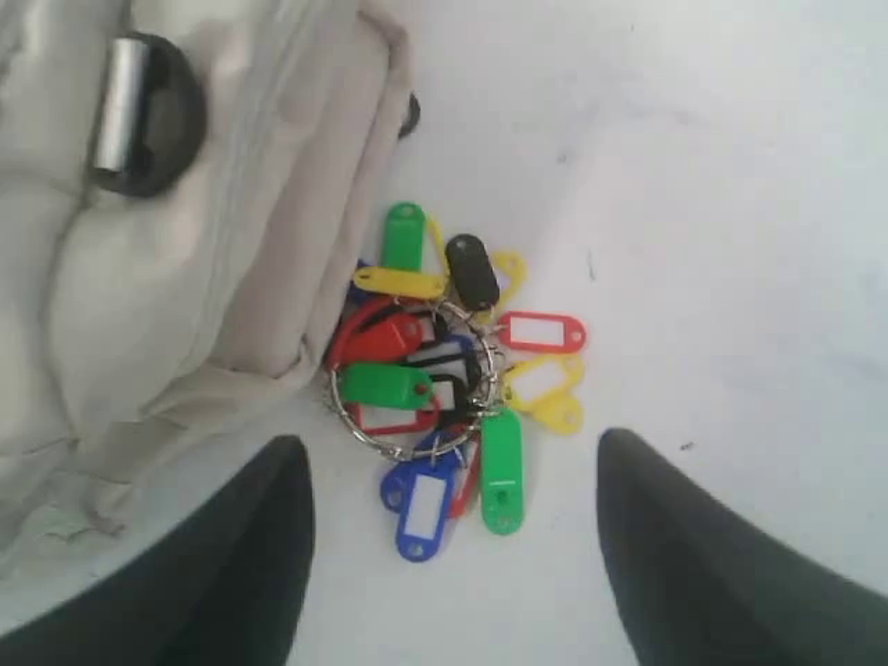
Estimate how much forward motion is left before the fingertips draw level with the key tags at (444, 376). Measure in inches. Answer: 8.5
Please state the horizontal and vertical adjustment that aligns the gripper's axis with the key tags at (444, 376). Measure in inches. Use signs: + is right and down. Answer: [0.1, 3.3]
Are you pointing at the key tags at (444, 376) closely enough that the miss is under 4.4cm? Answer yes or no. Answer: no
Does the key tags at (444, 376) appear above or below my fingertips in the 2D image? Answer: above
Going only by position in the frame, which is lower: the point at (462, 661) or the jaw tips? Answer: the point at (462, 661)
